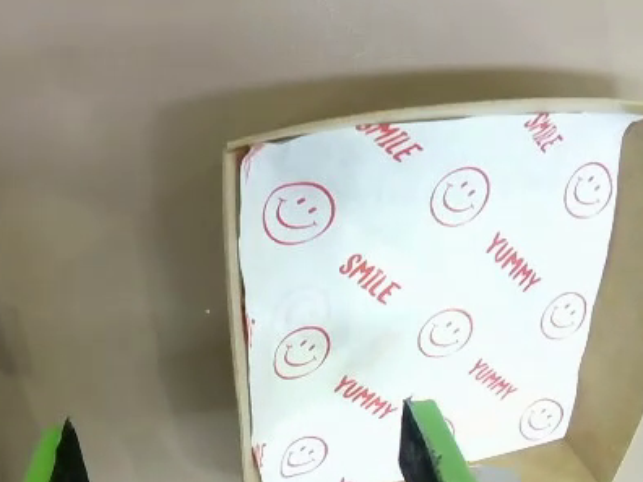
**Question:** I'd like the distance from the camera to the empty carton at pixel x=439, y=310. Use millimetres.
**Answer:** 173 mm

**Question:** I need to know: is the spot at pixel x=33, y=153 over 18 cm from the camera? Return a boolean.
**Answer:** False

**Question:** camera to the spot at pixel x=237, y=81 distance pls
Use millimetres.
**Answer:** 132 mm

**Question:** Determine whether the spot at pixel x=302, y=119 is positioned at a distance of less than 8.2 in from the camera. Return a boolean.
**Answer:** True

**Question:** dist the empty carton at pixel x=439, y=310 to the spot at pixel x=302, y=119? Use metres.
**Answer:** 0.072 m

